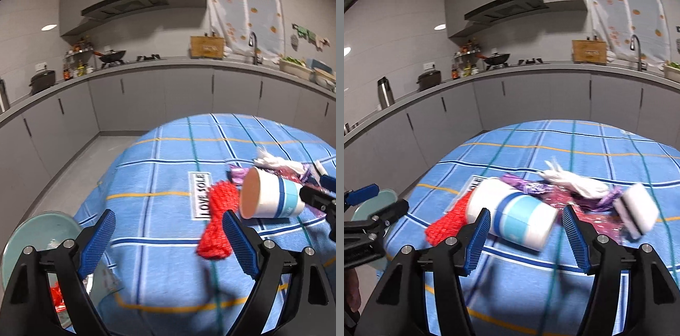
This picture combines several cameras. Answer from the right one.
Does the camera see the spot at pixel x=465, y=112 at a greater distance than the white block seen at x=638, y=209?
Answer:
yes
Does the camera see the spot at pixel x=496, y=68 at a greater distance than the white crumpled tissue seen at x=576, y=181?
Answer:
yes
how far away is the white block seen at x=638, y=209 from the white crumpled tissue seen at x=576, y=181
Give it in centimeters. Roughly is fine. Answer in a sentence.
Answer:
The straight-line distance between the white crumpled tissue seen at x=576, y=181 and the white block seen at x=638, y=209 is 9 cm.
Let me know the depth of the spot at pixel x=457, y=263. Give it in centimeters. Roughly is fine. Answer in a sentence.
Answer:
The spot at pixel x=457, y=263 is at a depth of 6 cm.
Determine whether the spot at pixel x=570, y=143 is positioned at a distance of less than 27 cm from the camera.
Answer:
no
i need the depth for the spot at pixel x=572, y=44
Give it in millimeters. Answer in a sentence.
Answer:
The spot at pixel x=572, y=44 is at a depth of 1175 mm.
